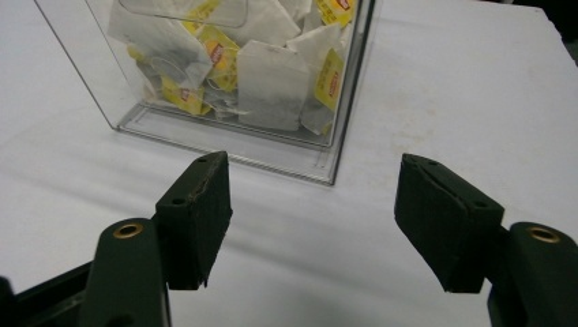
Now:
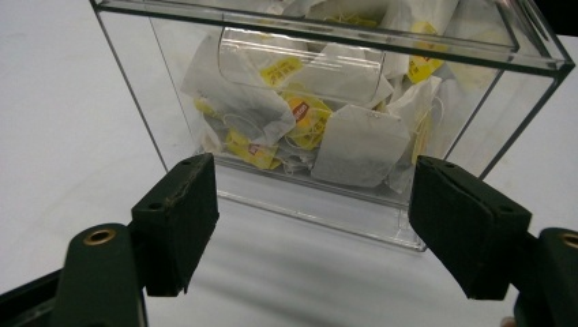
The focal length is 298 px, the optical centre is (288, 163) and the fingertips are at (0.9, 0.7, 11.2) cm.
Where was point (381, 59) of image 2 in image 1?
out of view
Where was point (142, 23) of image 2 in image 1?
out of view
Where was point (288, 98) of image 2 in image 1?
[205, 40]
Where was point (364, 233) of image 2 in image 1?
[284, 171]
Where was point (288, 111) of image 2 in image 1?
[202, 50]
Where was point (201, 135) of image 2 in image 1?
[139, 86]
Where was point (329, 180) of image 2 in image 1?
[254, 124]
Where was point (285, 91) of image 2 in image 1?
[203, 35]
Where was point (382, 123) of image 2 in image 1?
[282, 57]
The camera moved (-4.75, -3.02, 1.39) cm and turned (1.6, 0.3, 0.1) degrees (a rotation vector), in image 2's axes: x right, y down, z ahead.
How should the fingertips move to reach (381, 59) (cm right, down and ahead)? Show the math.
Same point in image 1: out of view, so can't triangulate
Depth by eye ~ 12.1 cm
Right of the camera = (x - centre x) * depth / focal length = (381 - 288) * 12.1 / 298 = 3.8 cm
Down from the camera = (y - centre y) * depth / focal length = (59 - 163) * 12.1 / 298 = -4.2 cm
From the fingertips = (right, down, depth) - fingertips = (3.8, -4.2, 12.1) - (0.9, 0.7, 11.2) = (2.9, -4.9, 0.9) cm
If I closed now, would that point be between the fingertips? no
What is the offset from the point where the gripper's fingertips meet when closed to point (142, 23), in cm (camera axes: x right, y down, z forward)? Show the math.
Same point in image 1: out of view, so can't triangulate
Depth by eye ~ 12.1 cm
Right of the camera = (x - centre x) * depth / focal length = (142 - 288) * 12.1 / 298 = -5.9 cm
Down from the camera = (y - centre y) * depth / focal length = (23 - 163) * 12.1 / 298 = -5.7 cm
From the fingertips = (right, down, depth) - fingertips = (-5.9, -5.7, 12.1) - (0.9, 0.7, 11.2) = (-6.8, -6.4, 0.9) cm
If I closed now, would that point be between the fingertips? no
